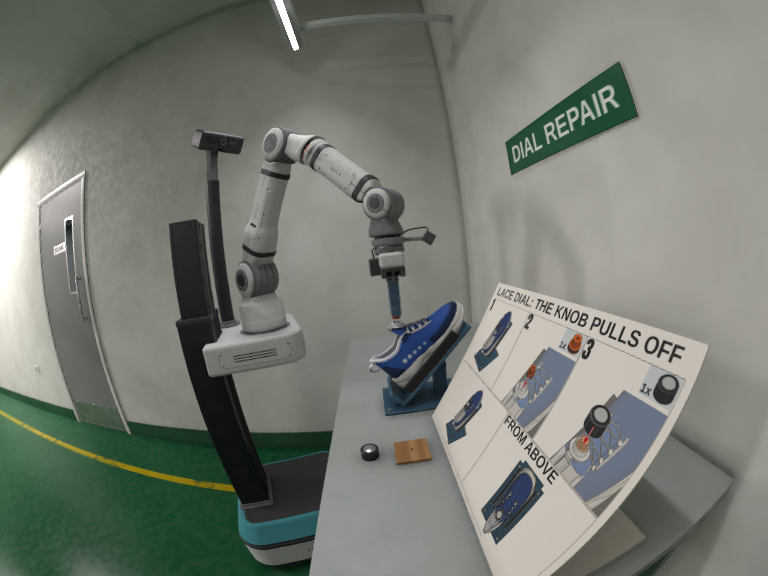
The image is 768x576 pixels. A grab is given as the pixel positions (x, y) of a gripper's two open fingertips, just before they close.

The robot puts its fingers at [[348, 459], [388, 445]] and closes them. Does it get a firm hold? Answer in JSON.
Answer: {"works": true}

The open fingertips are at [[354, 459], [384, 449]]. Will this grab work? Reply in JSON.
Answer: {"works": true}

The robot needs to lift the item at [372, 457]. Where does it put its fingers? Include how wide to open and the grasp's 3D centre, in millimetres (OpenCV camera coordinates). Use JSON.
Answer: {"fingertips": [[355, 457], [385, 452]], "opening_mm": 52, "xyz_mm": [-24, 292, 459]}

